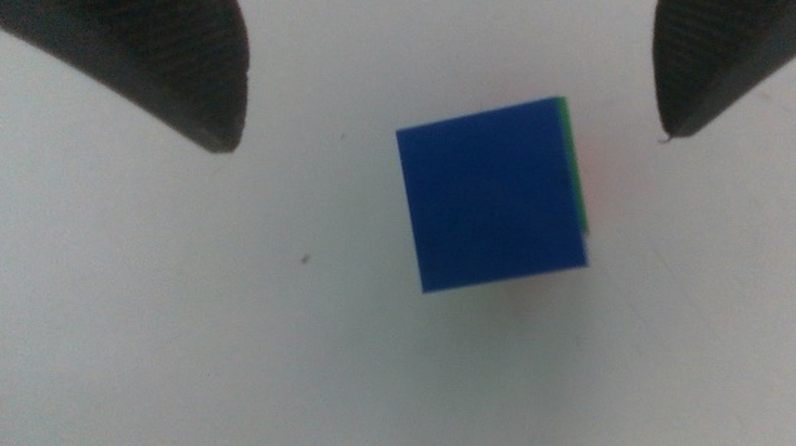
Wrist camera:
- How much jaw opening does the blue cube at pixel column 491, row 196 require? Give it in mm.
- 46 mm
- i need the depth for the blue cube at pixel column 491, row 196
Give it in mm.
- 180 mm
